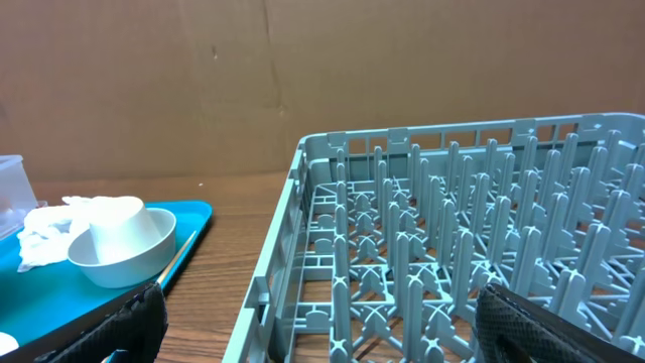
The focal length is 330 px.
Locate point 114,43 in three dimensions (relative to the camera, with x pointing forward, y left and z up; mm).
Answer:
(583, 370, 246)

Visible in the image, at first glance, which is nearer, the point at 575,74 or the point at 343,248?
the point at 343,248

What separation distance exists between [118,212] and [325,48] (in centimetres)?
39.3

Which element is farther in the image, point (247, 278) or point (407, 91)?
point (407, 91)

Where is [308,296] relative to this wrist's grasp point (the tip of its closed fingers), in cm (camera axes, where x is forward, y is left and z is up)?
(24.7, 1.1, -8.7)

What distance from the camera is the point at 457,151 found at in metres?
0.450

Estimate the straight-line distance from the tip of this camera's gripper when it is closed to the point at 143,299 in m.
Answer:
0.047

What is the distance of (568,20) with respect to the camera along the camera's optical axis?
1.615 ft

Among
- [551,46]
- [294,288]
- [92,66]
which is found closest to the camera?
[294,288]

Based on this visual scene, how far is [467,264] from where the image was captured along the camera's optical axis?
28.4 centimetres

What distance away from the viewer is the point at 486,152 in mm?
453

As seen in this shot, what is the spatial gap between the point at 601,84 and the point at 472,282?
0.450 meters

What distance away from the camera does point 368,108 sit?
22.93 inches

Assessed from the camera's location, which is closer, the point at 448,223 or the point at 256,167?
the point at 448,223

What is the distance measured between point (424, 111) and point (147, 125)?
1.744 ft

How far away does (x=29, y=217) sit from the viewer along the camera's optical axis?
466 millimetres

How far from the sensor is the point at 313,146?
512 millimetres

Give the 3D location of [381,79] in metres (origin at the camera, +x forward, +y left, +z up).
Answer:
(0.559, -0.106, 0.173)

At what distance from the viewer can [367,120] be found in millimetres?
592

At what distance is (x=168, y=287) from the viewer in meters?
0.377

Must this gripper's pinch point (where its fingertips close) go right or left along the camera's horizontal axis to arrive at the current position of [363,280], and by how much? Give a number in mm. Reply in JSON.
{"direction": "right", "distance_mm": 43}

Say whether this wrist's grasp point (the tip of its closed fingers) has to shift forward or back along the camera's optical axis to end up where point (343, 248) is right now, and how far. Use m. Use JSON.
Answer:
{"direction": "forward", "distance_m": 0.187}

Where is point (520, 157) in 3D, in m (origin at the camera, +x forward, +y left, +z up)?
(0.478, -0.296, 0.033)

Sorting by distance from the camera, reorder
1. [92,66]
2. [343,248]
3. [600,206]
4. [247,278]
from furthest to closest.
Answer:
[92,66]
[600,206]
[247,278]
[343,248]

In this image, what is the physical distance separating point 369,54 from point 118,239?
451 millimetres

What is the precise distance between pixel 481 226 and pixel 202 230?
365 mm

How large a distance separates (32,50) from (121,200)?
458mm
